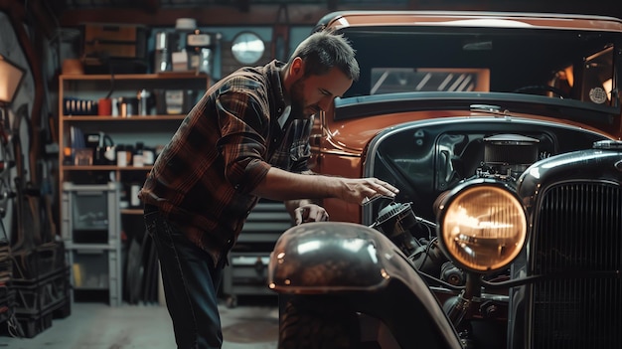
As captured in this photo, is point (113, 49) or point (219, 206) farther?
point (113, 49)

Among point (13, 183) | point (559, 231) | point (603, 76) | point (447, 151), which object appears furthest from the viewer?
point (13, 183)

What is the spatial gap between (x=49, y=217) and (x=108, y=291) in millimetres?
918

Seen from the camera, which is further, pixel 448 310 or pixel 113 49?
pixel 113 49

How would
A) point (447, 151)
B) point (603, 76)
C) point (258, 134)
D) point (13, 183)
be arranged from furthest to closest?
point (13, 183) → point (603, 76) → point (447, 151) → point (258, 134)

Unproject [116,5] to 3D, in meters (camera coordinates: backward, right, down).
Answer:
(-5.48, -2.03, -1.76)

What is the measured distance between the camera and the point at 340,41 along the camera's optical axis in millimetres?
1748

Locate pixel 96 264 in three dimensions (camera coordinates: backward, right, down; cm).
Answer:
(-469, -191, 81)

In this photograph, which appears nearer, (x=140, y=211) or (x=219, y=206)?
(x=219, y=206)

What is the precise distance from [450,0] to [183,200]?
442 centimetres

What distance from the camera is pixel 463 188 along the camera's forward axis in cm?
116

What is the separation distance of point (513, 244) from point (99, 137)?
15.0 feet

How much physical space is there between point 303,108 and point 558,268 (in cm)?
95

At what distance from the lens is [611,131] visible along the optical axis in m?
2.52

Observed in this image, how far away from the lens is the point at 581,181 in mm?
1325

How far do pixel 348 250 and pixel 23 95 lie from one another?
4633mm

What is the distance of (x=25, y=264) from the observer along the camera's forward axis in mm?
3762

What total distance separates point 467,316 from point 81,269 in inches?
155

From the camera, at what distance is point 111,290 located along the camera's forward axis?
4.61 m

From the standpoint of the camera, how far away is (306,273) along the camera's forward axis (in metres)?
1.09

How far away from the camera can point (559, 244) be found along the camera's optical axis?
4.34 feet

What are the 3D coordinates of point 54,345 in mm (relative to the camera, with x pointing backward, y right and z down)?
(-3545, -1733, 1153)

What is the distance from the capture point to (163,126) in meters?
5.35
